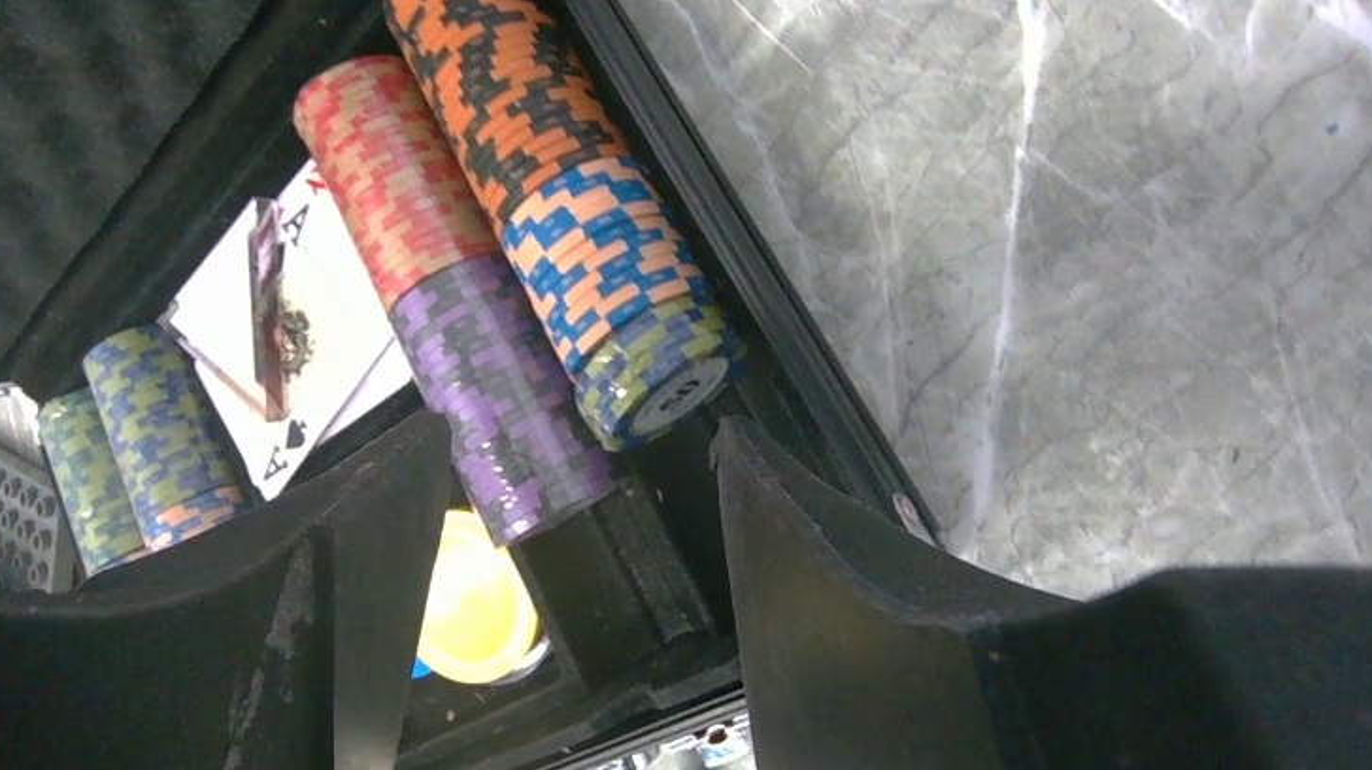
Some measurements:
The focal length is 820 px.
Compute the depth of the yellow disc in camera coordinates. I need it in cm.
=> 23.3 cm.
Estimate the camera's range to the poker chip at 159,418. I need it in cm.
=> 28.2 cm.
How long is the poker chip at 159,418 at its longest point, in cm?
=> 6.7 cm.
